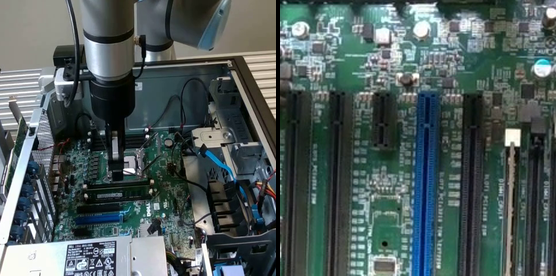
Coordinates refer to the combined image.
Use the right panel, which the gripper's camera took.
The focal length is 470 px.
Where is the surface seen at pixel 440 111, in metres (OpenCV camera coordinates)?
(0.011, -0.012, 0.218)

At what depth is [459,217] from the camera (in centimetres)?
21.1

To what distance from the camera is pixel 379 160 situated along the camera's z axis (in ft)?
0.735

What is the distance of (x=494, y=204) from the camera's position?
0.693 ft

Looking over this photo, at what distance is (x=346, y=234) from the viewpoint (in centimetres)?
22.2

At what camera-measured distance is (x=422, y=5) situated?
0.223 m

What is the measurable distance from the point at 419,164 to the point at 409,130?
0.020 m

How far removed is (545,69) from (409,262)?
10.8 cm

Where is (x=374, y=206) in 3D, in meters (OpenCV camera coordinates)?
(-0.020, 0.032, 0.223)

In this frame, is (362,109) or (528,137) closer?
(528,137)

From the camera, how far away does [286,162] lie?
0.732 feet

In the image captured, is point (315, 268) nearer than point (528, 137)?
No

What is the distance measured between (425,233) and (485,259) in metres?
0.030

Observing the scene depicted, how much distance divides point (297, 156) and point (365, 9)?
76mm

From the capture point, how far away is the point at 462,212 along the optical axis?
20.9cm

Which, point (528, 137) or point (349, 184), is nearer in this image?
point (528, 137)

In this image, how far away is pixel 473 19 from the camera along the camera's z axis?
0.218 m
